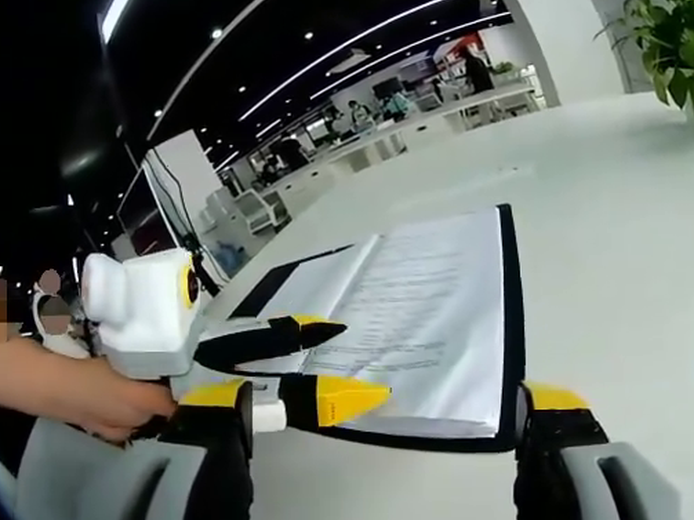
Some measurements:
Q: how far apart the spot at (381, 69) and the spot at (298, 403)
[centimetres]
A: approx. 683.5 cm
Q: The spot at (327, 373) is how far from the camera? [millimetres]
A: approx. 242 mm
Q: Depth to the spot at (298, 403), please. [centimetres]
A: approx. 15.4 cm
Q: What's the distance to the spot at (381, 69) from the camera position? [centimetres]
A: approx. 542.4 cm
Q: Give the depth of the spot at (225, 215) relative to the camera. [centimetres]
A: approx. 365.3 cm
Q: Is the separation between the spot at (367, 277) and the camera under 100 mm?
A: nope
